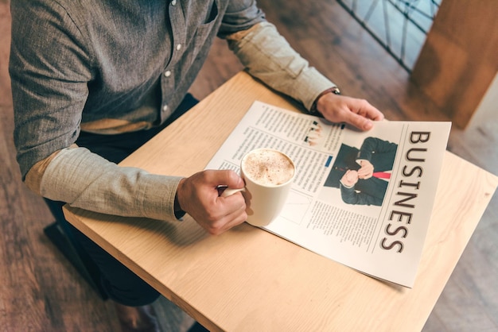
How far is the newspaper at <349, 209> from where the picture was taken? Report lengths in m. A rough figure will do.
0.97 meters
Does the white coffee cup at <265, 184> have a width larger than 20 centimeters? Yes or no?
no
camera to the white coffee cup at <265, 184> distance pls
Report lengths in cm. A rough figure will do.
86 centimeters
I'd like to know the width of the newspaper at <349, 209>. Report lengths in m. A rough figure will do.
0.24 meters
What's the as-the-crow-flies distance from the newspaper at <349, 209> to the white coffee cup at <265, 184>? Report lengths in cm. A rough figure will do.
18 centimeters
